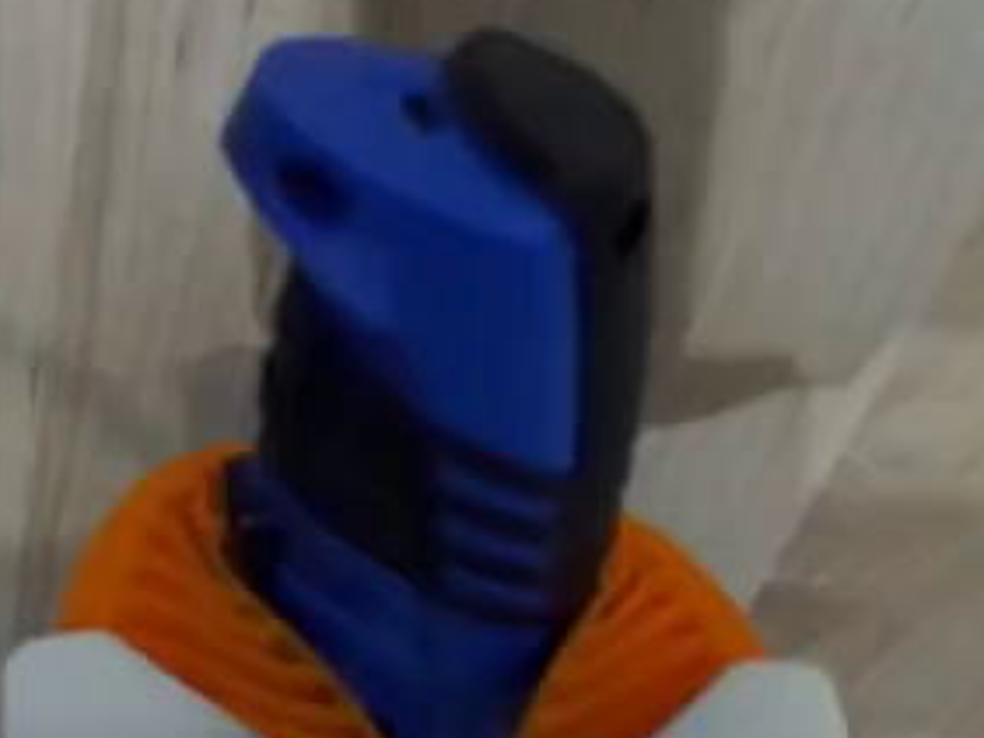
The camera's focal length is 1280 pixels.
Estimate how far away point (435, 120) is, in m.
0.142
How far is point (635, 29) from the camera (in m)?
0.185
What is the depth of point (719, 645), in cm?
16.9
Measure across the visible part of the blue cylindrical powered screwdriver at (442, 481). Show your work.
Physical size ≈ 5.4 cm
Edges: (228, 485), (624, 478)
Size in the image = √((624 − 228)² + (485 − 478)²) = 396 px
